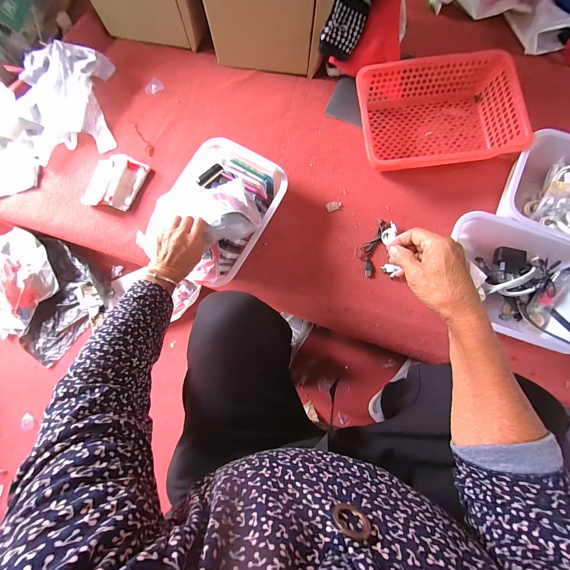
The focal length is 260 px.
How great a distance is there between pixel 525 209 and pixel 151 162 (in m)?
0.873

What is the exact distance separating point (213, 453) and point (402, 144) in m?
0.717

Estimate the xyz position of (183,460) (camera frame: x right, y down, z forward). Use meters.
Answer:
(-0.133, 0.229, 0.342)

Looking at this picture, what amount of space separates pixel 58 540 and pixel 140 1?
0.956 meters

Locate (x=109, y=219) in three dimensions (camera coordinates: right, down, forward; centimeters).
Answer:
(-43.3, -16.1, 64.5)

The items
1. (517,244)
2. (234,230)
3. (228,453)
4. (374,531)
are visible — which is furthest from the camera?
(517,244)

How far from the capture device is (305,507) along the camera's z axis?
214 mm

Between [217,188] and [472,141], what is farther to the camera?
[472,141]

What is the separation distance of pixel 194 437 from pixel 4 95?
93.1 centimetres

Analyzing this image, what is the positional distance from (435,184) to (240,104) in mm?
519

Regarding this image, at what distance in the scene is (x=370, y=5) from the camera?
545 millimetres

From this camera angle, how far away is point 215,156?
0.568 m

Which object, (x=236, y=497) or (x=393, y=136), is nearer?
(x=236, y=497)

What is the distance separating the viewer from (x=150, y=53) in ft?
2.324

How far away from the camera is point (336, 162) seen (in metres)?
0.627

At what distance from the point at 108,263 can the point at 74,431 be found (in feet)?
2.389

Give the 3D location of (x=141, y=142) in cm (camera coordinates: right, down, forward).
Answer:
(-36.3, -36.0, 66.0)

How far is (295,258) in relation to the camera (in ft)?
1.979

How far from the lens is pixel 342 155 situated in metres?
0.627

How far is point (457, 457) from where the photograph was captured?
286 millimetres

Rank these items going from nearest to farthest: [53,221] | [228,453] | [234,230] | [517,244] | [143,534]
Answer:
[143,534] → [228,453] → [234,230] → [517,244] → [53,221]

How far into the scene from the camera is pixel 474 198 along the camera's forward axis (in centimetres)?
59.5

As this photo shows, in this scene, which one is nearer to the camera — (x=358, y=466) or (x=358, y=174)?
(x=358, y=466)
